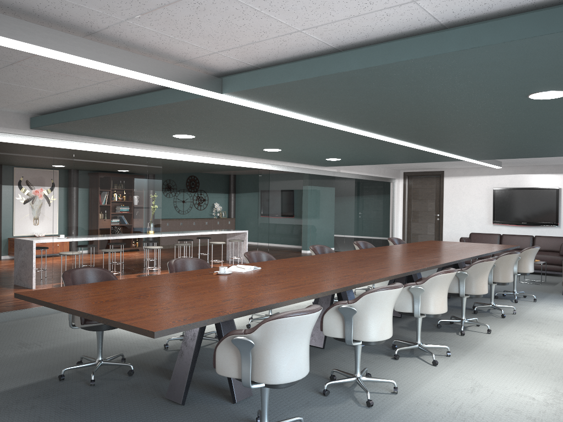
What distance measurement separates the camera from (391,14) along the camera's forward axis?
234 cm

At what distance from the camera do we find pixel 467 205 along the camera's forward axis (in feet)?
37.3

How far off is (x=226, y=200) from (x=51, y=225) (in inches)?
412

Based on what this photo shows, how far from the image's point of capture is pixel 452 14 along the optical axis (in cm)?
234

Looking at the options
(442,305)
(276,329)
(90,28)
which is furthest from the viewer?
(442,305)

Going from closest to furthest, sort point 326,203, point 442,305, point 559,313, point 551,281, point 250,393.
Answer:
point 250,393
point 442,305
point 559,313
point 551,281
point 326,203

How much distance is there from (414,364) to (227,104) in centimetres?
254

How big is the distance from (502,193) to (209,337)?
867 centimetres

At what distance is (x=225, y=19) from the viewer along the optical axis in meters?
2.44

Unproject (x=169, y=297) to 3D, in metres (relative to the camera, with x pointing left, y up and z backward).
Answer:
(0.67, -0.51, -2.90)

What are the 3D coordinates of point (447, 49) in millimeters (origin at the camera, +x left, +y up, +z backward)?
(-823, 801, -2413)

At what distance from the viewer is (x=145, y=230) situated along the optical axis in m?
6.50

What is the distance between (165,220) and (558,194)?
31.5 ft

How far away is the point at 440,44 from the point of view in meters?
2.44

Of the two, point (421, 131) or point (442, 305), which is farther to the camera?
point (421, 131)

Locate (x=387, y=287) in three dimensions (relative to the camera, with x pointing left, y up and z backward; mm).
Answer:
(-670, -482, -3088)

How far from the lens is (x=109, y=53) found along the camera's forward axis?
2708 millimetres

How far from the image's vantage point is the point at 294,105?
373cm

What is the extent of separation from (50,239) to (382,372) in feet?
12.8

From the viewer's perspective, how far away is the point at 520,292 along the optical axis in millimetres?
6855

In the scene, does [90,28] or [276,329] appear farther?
[90,28]

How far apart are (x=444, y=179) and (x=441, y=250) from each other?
5.80 m

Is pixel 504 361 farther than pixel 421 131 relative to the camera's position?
No
